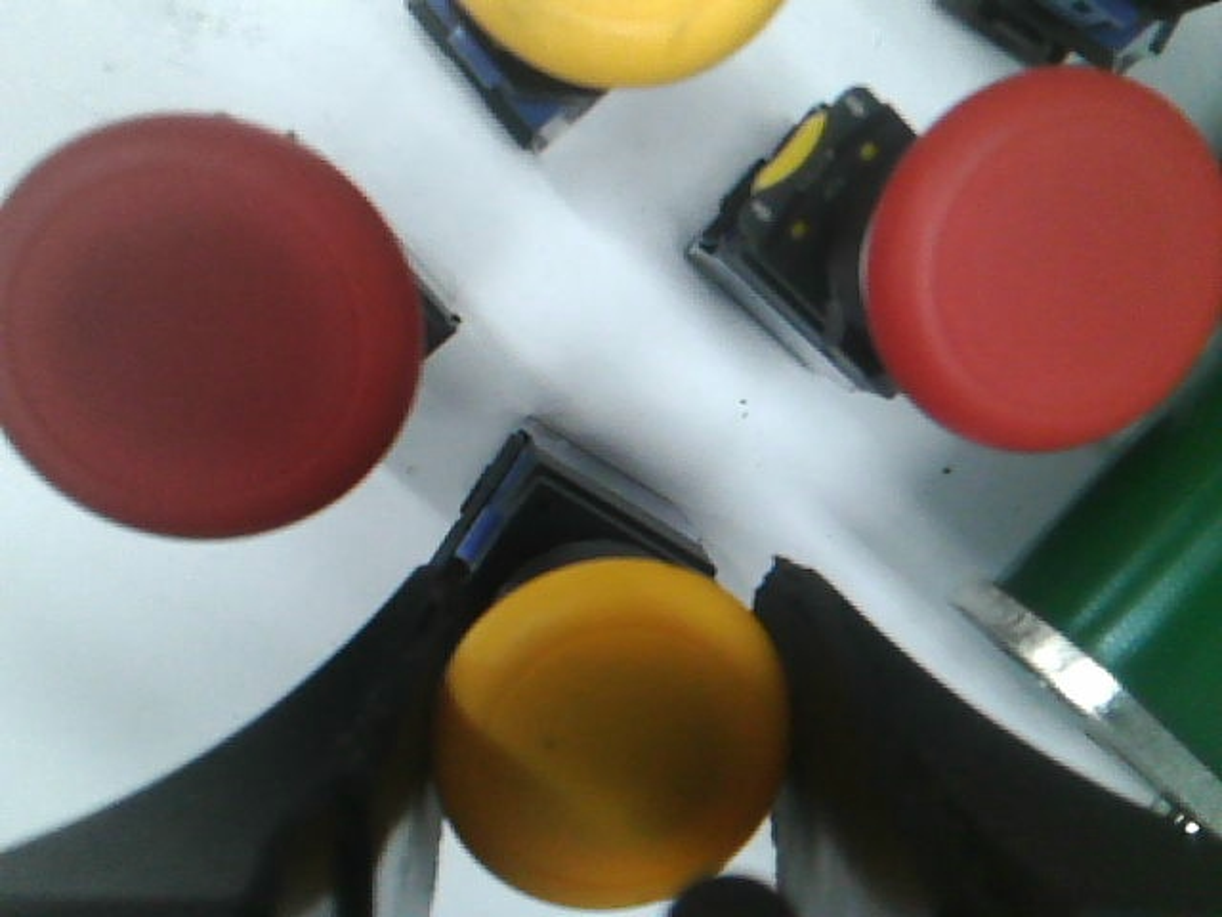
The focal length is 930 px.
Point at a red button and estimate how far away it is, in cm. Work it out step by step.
Position in the image: (203, 323)
Edges: (213, 115), (213, 539)
Span in pixels = 539 − 115 = 424 px
True span ≈ 3.8 cm
Depth = focal length × true span / span in pixels = 930 × 3.8 / 424 = 8.3 cm
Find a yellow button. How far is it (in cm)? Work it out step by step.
Position in the image: (613, 726)
Edges: (446, 668), (775, 795)
Span in pixels = √((775 − 446)² + (795 − 668)²) = 353 px
True span ≈ 3.7 cm
Depth = focal length × true span / span in pixels = 930 × 3.7 / 353 = 9.7 cm
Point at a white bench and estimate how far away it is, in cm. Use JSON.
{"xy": [573, 308], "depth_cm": 16.3}
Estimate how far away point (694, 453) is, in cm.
17.1
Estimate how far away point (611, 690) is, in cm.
9.6
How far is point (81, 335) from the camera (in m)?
0.081
